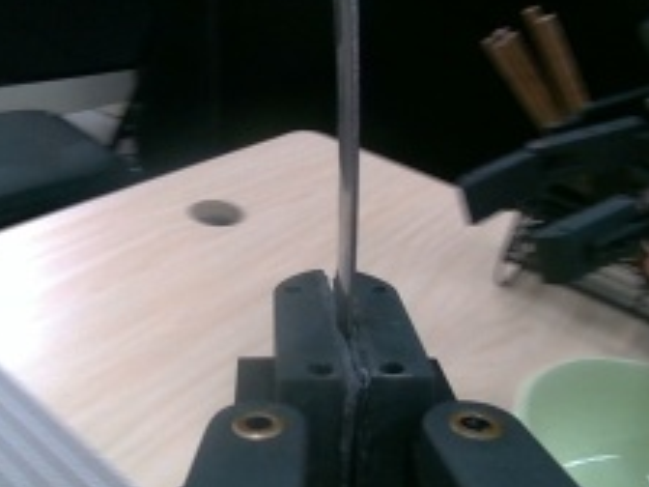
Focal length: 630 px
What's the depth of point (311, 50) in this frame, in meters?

About 1.442 meters.

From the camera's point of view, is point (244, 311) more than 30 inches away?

No.

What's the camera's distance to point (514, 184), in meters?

About 0.315 meters.

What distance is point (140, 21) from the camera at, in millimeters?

About 1043 millimeters.

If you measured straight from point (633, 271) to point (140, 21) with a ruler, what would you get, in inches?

About 33.2 inches.

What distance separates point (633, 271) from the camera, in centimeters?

About 56.4 centimeters.

